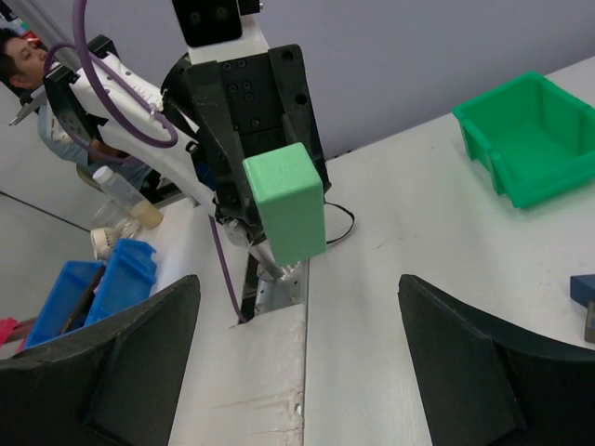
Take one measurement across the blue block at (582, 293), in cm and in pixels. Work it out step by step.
True size: about 2.9 cm
Edges: (582, 275), (582, 305)
Size in the image = 305 - 275 = 30 px
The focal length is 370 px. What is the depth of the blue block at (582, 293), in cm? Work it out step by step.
Depth = focal length * true size / size in the image = 370 * 2.9 / 30 = 35.8 cm
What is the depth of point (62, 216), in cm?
231.9
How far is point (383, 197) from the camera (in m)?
0.59
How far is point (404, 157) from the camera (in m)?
0.63
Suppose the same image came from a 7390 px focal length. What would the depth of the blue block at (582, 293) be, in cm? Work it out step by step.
Depth = focal length * true size / size in the image = 7390 * 2.9 / 30 = 714.4 cm
